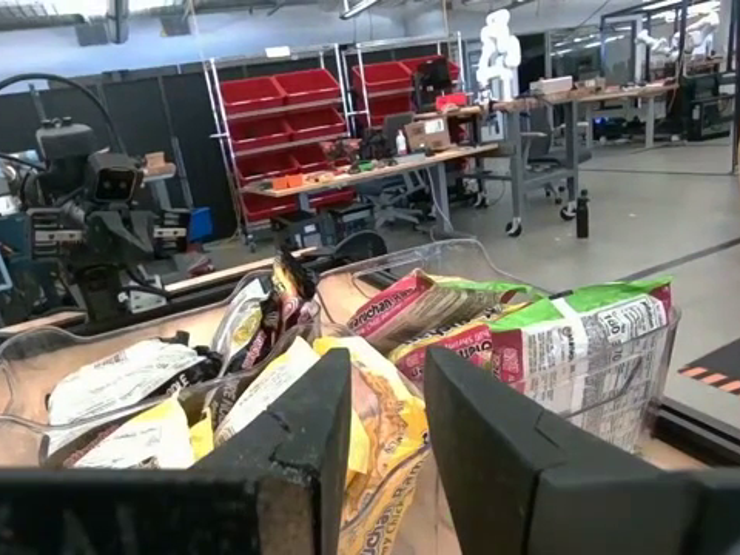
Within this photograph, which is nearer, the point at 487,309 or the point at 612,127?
the point at 487,309

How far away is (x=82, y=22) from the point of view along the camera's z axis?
174.95 inches

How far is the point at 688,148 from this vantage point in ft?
18.700

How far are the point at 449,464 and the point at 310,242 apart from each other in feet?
9.915

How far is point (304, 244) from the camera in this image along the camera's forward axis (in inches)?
120.19

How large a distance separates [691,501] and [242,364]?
0.357 meters

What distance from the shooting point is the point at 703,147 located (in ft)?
18.552

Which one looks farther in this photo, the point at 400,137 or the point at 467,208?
the point at 467,208

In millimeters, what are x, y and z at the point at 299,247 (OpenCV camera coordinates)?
(-426, -180, 2979)

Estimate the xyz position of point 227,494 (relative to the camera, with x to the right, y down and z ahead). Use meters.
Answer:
(-0.010, 0.015, 0.034)

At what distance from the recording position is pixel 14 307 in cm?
241.0

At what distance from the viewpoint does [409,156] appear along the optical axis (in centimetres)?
366.6

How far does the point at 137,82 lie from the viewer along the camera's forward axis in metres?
4.224

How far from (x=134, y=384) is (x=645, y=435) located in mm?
359

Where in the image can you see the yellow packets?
(350,384)

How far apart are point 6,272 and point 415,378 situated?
263.1cm

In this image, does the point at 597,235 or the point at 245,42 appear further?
the point at 245,42

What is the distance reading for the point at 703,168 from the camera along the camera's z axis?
193.74 inches
